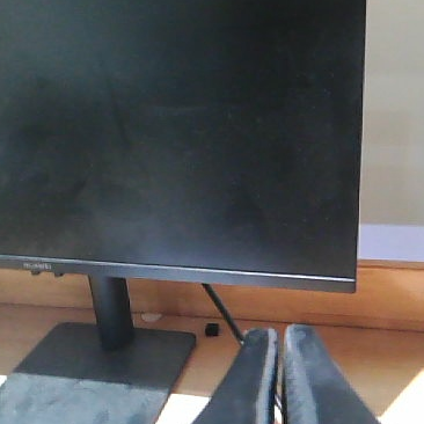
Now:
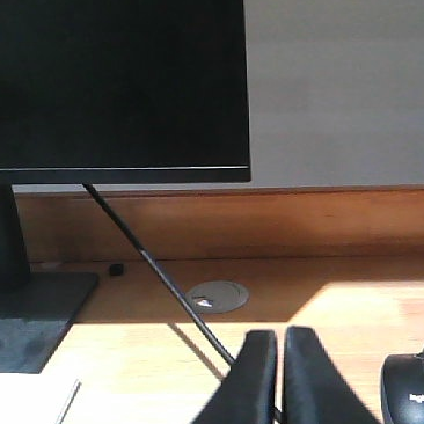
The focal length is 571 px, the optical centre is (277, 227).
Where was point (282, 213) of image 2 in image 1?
[379, 286]
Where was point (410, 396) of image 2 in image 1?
out of view
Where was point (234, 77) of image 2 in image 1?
[347, 195]
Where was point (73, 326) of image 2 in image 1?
[171, 396]
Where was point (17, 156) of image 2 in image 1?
[132, 253]
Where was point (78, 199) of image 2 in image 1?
hidden
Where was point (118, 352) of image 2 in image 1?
out of view
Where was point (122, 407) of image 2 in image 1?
out of view
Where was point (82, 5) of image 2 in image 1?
[202, 121]
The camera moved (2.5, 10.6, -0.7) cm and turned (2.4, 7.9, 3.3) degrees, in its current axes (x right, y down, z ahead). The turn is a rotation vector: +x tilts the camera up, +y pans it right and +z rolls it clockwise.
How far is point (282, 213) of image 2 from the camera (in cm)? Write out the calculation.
Match in image 1: (379, 286)
Lens distortion: small
With the camera's turn undone = (379, 286) rotated by (-2.4, -7.9, -3.3) degrees = (303, 306)
Parallax in y = 306 - 213 = 93 px
Pixels from centre = 306 - 227 = 79 px
Depth = (focal length × move down - pixels from centre × move ahead) / parallax = (571 × 10.6 - 79 × (-0.7)) / 93 = (6052.6 - (-55.3)) / 93 = 6107.9 / 93 = 65.7 cm
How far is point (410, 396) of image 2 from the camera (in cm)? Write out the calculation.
Match in image 1: out of view, so can't triangulate
Estimated depth ≈ 40.0 cm
